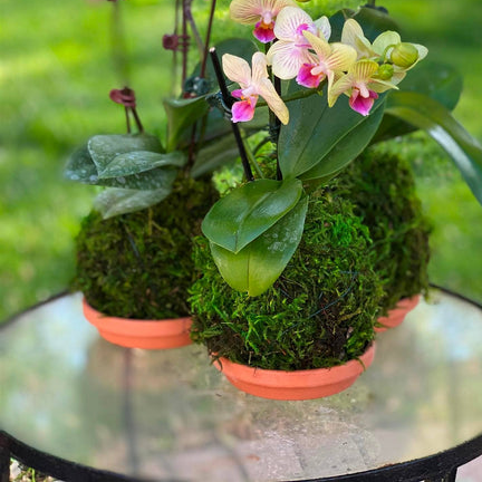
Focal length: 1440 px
**Question:** what depth is the orchid flower stem near x=184, y=0 at
**Answer:** Roughly 1.07 m.

**Question:** distance camera the kokedama moss ball near x=297, y=299
**Answer:** The depth is 0.95 m.

**Question:** Work out how far the green orchid leaf near x=452, y=145 is from the camera's viewpoint.
**Answer:** It's 1.05 m away.

**Question:** How far away from the viewer does the point at x=387, y=67 sit?
**Answer:** About 0.87 m.

**Question:** Tell me the distance from the camera to the point at x=317, y=67.
**Answer:** Looks like 0.88 m.

